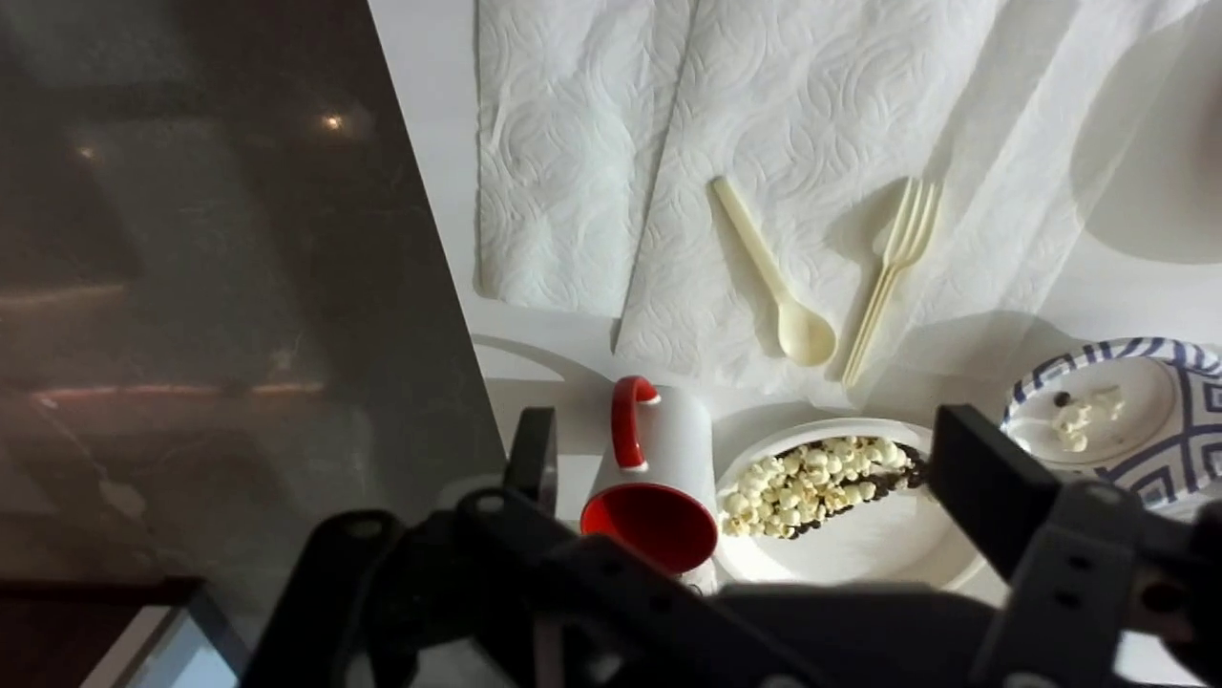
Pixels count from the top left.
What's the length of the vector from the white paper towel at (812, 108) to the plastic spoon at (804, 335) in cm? 14.7 cm.
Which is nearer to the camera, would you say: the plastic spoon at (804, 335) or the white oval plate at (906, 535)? The plastic spoon.
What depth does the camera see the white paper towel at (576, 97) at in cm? 40.2 cm.
